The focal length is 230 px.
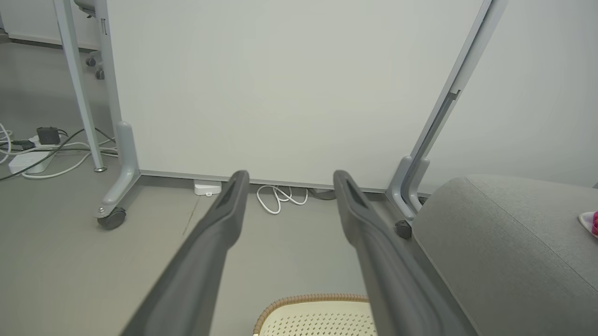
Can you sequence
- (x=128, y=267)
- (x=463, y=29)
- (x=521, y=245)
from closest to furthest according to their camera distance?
(x=521, y=245), (x=128, y=267), (x=463, y=29)

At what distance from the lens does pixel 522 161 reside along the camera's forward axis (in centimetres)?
95.0

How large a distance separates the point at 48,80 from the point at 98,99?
0.42 m

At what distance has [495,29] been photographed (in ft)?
2.15

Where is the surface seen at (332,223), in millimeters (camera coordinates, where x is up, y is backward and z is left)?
(-225, -822, -120)

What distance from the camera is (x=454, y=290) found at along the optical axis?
0.51 metres

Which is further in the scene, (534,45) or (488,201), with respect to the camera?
(534,45)

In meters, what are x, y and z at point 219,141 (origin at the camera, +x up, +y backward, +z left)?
(0.065, -0.733, 0.257)

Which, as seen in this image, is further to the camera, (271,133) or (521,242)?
(271,133)

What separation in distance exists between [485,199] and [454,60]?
0.45 m

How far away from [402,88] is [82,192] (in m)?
1.09

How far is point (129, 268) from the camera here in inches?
21.36

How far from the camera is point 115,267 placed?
538 millimetres

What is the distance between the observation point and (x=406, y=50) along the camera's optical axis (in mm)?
662

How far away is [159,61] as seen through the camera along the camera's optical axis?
1.946ft

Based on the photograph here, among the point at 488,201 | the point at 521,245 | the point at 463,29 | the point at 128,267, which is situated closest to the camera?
the point at 521,245

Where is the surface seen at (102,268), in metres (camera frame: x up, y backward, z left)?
(-0.260, -0.526, 0.477)

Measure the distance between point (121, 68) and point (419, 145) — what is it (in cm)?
97.6

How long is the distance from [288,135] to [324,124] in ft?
0.41

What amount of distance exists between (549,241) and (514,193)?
0.442 feet

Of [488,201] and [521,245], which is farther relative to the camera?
[488,201]

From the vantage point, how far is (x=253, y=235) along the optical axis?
27.76 inches

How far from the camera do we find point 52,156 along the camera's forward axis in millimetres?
826
